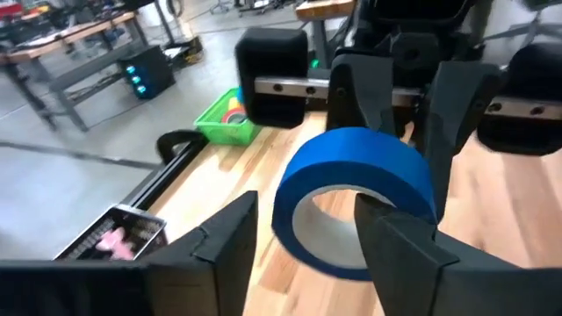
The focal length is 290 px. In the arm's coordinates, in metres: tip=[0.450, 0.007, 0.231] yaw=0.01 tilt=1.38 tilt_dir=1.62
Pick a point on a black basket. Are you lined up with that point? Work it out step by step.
Black basket: pixel (143, 226)
Where the gripper would land if lowered vertically: (309, 210)
Offset right in the image ~ -0.229 m
Offset up in the image ~ 0.195 m (as if seen from straight overhead; perspective puts the point's pixel below the landing spot)
Image right, in the arm's axes = (cos(yaw), sin(yaw)) = (cos(0.01), sin(0.01)) = (1.000, 0.010)
Image up, in the arm's axes = (-sin(yaw), cos(yaw)) = (-0.010, 1.000)
Move = offset right * image right + offset up * image up = -0.229 * (1.000, 0.010) + 0.195 * (-0.010, 1.000) = (-0.231, 0.193) m
New position = tip + move = (0.450, 0.007) + (-0.231, 0.193) = (0.219, 0.200) m
Length of the move = sqrt((-0.231)**2 + 0.193**2) = 0.301 m
Lined up (within 0.02 m)? 0.301 >= 0.02, so no
